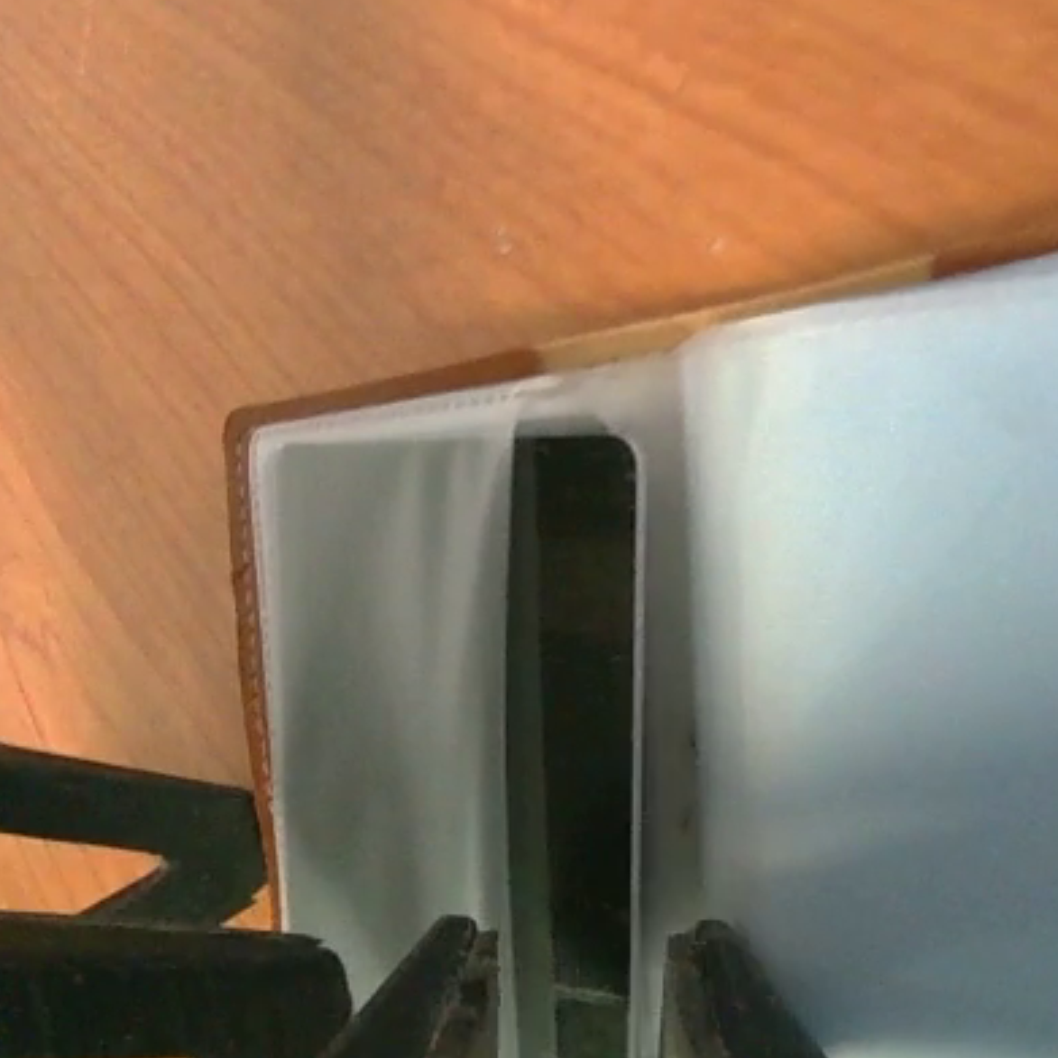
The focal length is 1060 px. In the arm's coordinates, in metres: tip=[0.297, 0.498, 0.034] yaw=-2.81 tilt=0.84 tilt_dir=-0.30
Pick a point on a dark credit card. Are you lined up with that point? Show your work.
Dark credit card: pixel (583, 715)
Going straight down, the gripper lands at: (639, 942)
Offset right in the image ≈ -0.005 m
Offset up in the image ≈ 0.022 m
Image right, in the arm's axes = (cos(yaw), sin(yaw)) = (cos(-2.81), sin(-2.81)) = (-0.946, -0.326)
Image up, in the arm's axes = (-sin(yaw), cos(yaw)) = (0.326, -0.946)
Move = offset right × image right + offset up × image up = -0.005 × (-0.946, -0.326) + 0.022 × (0.326, -0.946) = (0.012, -0.019) m
Goal = tip + move = (0.297, 0.498) + (0.012, -0.019) = (0.309, 0.479) m
Distance to move = √(0.012² + (-0.019)²) = 0.022 m
Lined up (within 0.02 m)? 0.022 ≥ 0.02, so no
